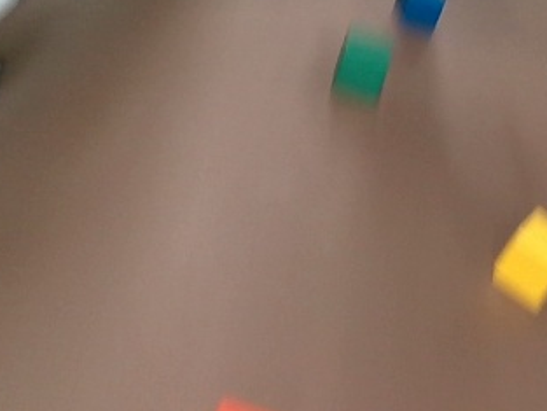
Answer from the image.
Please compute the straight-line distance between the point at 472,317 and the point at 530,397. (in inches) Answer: 3 inches
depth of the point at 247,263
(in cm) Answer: 52 centimetres
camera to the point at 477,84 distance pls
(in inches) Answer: 33 inches
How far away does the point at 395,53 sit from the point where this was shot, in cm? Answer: 85 centimetres
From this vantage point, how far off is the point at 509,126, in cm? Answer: 79 centimetres
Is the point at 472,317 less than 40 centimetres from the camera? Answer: no
